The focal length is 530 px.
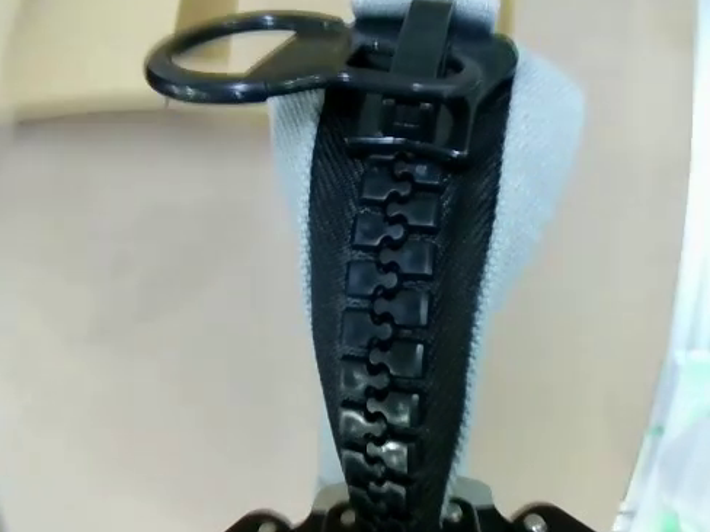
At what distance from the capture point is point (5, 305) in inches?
15.56

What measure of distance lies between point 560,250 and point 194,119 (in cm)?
27.3

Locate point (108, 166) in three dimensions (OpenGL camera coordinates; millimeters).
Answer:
(-189, 78, -370)

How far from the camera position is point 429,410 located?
0.08 meters

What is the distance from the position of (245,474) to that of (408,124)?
0.37 m

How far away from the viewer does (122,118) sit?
1.199 feet

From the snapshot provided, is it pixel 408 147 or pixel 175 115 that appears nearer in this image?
pixel 408 147

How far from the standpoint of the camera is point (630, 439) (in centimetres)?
34.8

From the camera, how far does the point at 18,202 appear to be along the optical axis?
38.4 cm

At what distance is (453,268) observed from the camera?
0.08 metres

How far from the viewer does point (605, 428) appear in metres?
0.35

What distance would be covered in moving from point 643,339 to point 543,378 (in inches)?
3.19

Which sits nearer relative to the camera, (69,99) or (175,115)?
(69,99)

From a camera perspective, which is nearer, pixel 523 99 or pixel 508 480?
pixel 523 99

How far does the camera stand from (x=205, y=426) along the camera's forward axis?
0.38 metres

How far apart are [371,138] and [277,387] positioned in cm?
31.7

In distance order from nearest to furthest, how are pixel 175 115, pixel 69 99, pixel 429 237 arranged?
pixel 429 237, pixel 69 99, pixel 175 115

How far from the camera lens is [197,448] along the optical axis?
38.7 centimetres

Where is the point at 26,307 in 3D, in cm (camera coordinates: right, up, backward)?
(-28.2, -3.2, -39.2)

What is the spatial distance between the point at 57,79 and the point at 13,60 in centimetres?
6.8

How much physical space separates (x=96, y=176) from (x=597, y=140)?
368 millimetres

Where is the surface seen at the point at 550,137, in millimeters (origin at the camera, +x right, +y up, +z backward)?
(35, 23, -88)

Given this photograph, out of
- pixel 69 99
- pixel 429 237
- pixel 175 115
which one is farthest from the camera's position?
pixel 175 115
